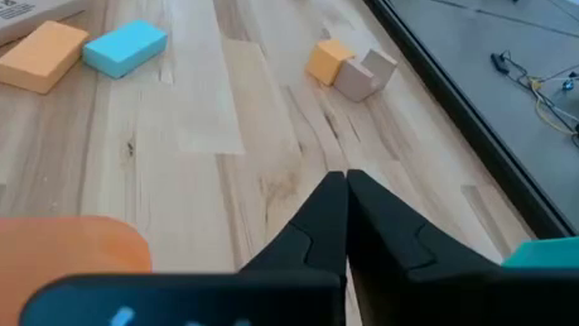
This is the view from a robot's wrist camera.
Compared with the jaws, the cyan block at pixel 115,53 is further to the left in the image.
The small orange block at pixel 331,52 lies, in relation to the cyan block at pixel 115,53, on the right side of it in the image.
